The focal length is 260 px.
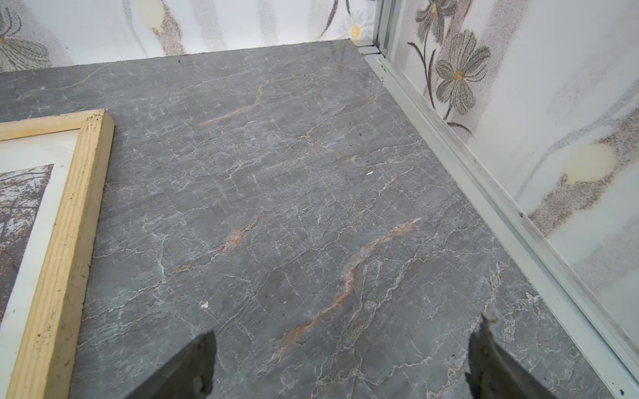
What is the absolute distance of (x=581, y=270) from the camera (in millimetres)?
267

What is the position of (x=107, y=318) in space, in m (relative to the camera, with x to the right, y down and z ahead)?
(-0.160, 0.085, 0.214)

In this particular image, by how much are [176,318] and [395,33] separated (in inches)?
21.58

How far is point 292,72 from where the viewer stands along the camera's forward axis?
0.419 meters

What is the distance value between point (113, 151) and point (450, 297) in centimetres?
38.0

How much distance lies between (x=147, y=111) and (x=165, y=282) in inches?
9.21

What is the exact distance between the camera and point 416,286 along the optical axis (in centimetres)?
22.5

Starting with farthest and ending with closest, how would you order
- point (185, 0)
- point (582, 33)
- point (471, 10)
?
point (185, 0) → point (471, 10) → point (582, 33)

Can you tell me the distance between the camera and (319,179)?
295 millimetres

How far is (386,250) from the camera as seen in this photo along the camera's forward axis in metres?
0.245

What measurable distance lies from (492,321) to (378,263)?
10.2cm

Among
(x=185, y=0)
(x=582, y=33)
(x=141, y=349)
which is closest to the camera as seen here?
(x=141, y=349)

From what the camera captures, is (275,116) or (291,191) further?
(275,116)

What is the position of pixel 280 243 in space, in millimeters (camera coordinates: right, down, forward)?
(-35, 39, 250)

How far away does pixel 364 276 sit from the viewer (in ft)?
0.757

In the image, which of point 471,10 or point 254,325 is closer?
point 254,325

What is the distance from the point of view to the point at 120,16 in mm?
418

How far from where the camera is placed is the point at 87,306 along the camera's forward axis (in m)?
0.219

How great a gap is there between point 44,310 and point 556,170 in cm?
47.1

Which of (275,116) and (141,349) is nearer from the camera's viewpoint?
(141,349)

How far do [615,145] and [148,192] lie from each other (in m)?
0.450

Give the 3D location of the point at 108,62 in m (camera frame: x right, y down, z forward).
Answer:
(-0.315, -0.193, 0.424)

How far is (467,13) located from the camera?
0.339m
